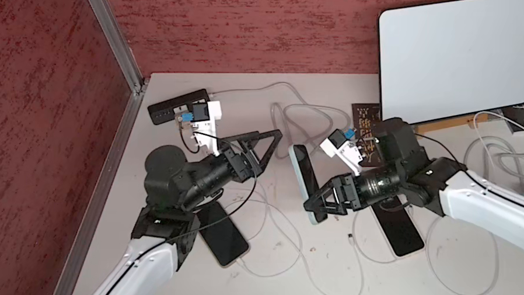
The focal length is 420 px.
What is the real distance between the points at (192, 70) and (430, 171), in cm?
84.2
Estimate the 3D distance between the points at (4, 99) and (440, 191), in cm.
75.9
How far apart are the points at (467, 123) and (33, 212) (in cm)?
99.9
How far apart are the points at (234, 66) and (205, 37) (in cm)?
12.1
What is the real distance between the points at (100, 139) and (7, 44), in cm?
37.9
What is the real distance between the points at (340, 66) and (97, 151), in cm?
68.8
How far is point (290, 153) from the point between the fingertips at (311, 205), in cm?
10.5
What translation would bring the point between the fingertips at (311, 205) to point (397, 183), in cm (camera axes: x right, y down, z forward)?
14.4, -5.1, -6.9
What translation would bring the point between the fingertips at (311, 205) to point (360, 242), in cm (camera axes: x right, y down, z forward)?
10.4, 11.2, 15.2
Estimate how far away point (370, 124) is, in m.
1.120
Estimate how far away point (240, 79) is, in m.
1.243
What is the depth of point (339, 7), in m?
1.078
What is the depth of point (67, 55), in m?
0.940
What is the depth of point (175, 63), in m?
1.223
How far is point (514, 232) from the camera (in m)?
0.530
